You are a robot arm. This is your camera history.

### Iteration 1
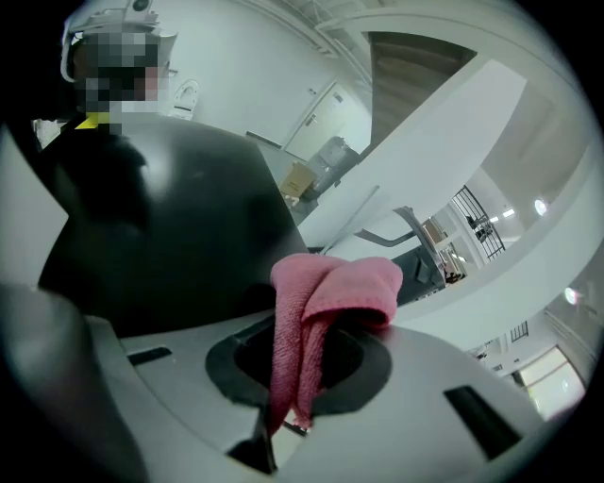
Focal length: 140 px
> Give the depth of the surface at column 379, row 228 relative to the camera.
The depth is 1.02 m.
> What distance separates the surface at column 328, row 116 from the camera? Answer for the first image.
Depth: 2.71 m.

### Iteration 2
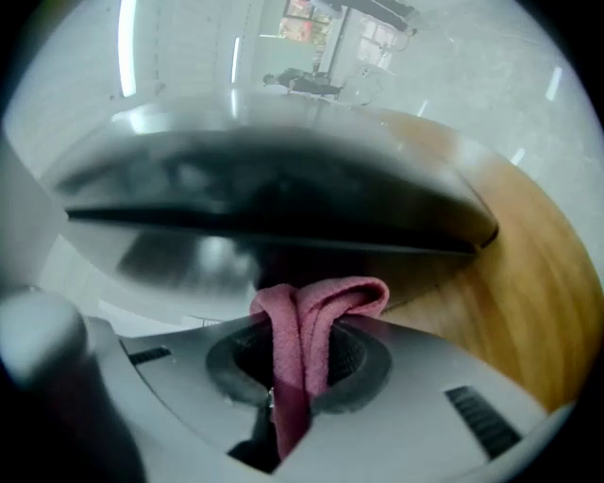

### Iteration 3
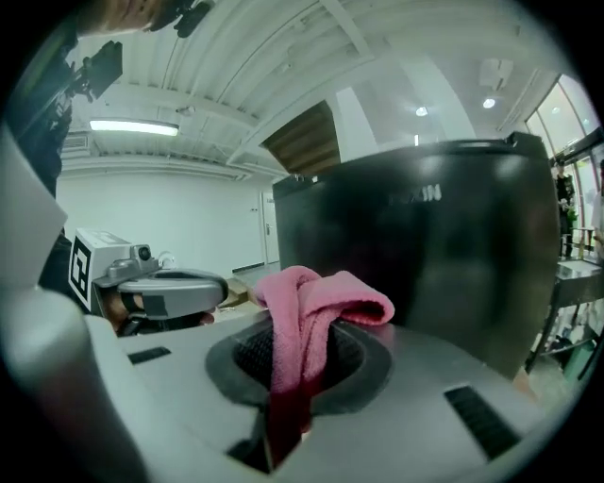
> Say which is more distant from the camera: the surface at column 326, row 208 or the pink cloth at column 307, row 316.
The more distant is the surface at column 326, row 208.
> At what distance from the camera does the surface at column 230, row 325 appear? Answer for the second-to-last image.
Roughly 0.07 m from the viewpoint.
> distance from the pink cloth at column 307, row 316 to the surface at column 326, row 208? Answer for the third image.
Estimated: 0.14 m.

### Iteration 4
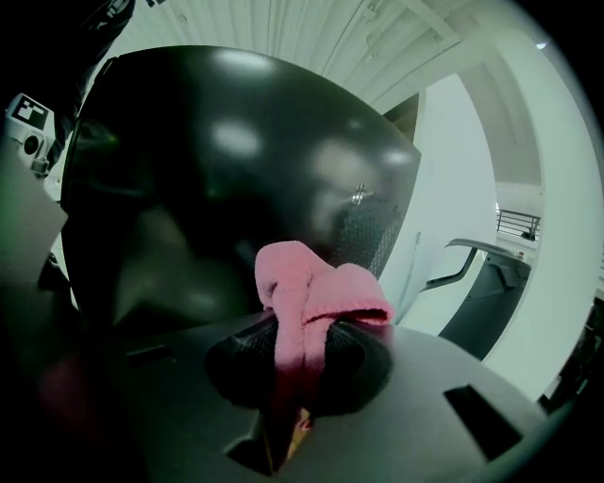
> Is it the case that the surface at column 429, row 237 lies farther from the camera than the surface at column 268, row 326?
yes
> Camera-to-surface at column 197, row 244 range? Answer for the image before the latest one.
Looks like 2.55 m.
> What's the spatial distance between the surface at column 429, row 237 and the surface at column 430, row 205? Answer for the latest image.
Around 0.26 m.
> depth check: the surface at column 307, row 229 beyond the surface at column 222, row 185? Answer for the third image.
no
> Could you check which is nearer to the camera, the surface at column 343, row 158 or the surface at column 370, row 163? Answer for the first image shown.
The surface at column 370, row 163 is closest.
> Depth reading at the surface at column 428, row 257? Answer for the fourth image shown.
Close to 0.92 m.
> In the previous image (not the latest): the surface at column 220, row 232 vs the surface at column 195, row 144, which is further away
The more distant is the surface at column 220, row 232.
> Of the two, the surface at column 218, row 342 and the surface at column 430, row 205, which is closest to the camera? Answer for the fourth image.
The surface at column 218, row 342, I think.
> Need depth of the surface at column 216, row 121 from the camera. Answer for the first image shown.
Roughly 2.09 m.
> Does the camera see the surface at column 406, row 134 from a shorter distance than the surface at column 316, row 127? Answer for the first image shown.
yes
